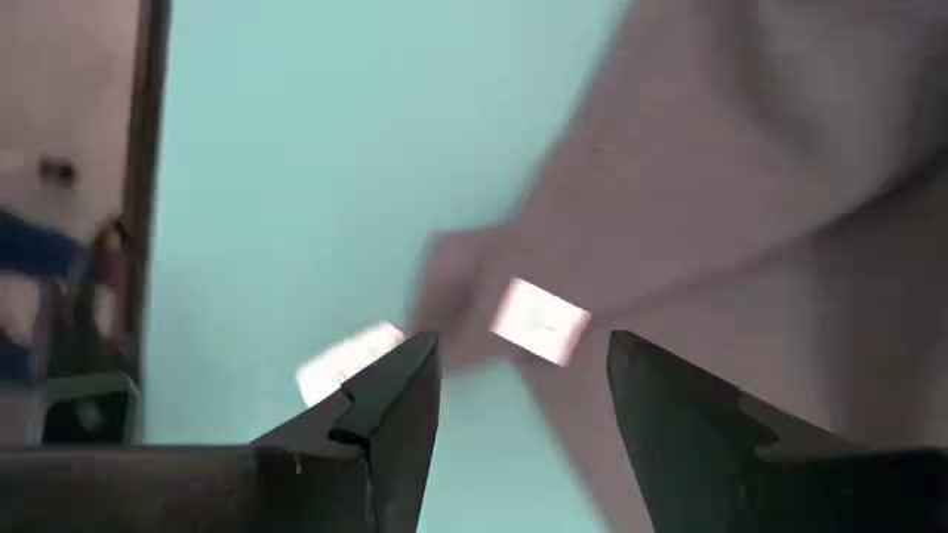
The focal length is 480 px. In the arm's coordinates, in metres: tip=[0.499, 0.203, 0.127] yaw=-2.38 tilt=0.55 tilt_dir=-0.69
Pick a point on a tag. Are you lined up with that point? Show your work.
Tag: pixel (541, 317)
Where the gripper would land: (517, 353)
Offset right in the image ≈ 0.011 m
Offset up in the image ≈ 0.017 m
Image right, in the arm's axes = (cos(yaw), sin(yaw)) = (cos(-2.38), sin(-2.38)) = (-0.724, -0.690)
Image up, in the arm's axes = (-sin(yaw), cos(yaw)) = (0.690, -0.724)
Move = offset right × image right + offset up × image up = 0.011 × (-0.724, -0.690) + 0.017 × (0.690, -0.724) = (0.004, -0.020) m
Target = tip + move = (0.499, 0.203) + (0.004, -0.020) = (0.503, 0.183) m
Length of the move = √(0.004² + (-0.020)²) = 0.02040 m
Lined up (within 0.02 m)? 0.02040 ≥ 0.02, so no
